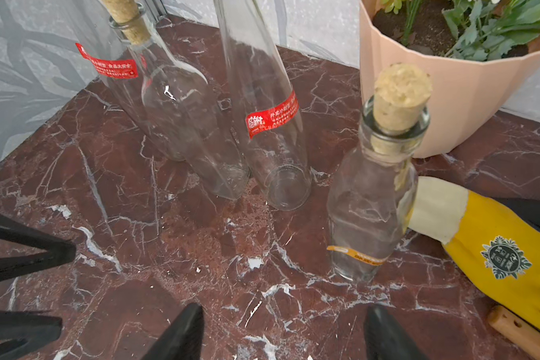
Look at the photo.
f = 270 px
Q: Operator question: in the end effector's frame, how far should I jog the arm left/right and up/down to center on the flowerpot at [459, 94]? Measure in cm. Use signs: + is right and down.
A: +16.9, -2.7
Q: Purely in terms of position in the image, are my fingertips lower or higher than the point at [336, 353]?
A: higher
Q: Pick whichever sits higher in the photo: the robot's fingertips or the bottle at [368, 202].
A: the bottle at [368, 202]
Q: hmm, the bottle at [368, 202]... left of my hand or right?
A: right
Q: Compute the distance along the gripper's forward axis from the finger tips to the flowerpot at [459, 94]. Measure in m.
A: 0.197
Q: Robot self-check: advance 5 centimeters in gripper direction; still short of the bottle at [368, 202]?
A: yes
